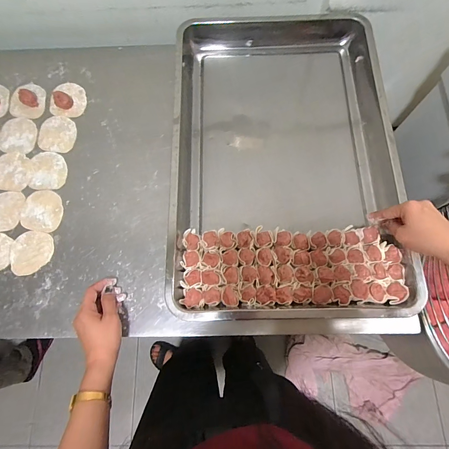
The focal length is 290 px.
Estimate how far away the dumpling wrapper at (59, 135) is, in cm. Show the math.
Endpoints: (38, 135), (77, 135)
True size ~ 8.0 cm
Size in the image = 77 - 38 = 39 px
Depth = focal length * true size / size in the image = 290 * 8.0 / 39 = 59.5 cm
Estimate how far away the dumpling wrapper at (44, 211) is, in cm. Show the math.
Endpoints: (20, 213), (63, 213)
True size ~ 8.0 cm
Size in the image = 63 - 20 = 43 px
Depth = focal length * true size / size in the image = 290 * 8.0 / 43 = 54.0 cm
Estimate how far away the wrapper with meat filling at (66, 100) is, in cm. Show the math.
Endpoints: (50, 100), (87, 100)
True size ~ 7.7 cm
Size in the image = 87 - 50 = 37 px
Depth = focal length * true size / size in the image = 290 * 7.7 / 37 = 60.4 cm
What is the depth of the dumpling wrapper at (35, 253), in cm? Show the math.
Endpoints: (29, 231), (29, 275)
True size ~ 7.9 cm
Size in the image = 275 - 231 = 44 px
Depth = focal length * true size / size in the image = 290 * 7.9 / 44 = 52.1 cm
